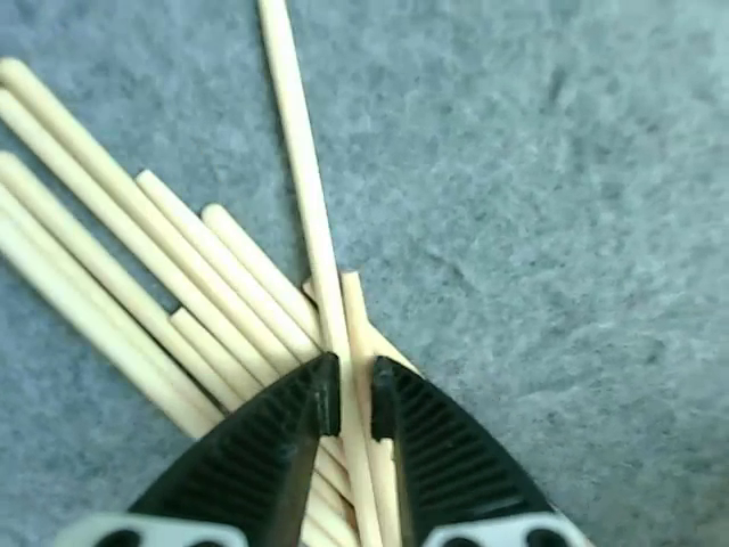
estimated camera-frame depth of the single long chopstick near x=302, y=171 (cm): 11.2
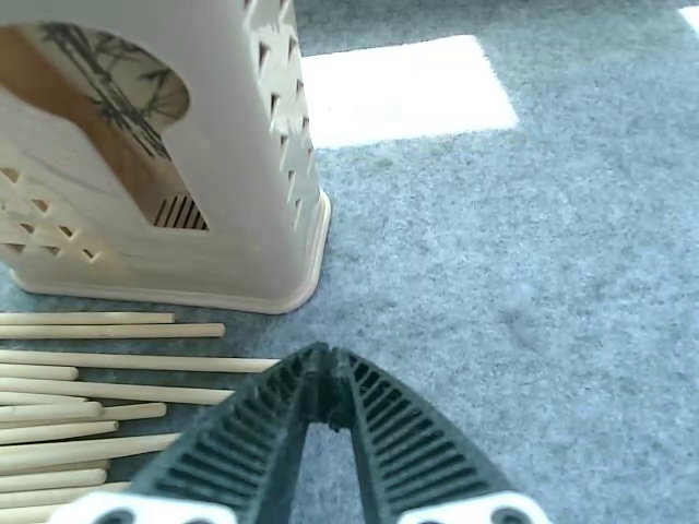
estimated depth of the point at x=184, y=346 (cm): 20.7
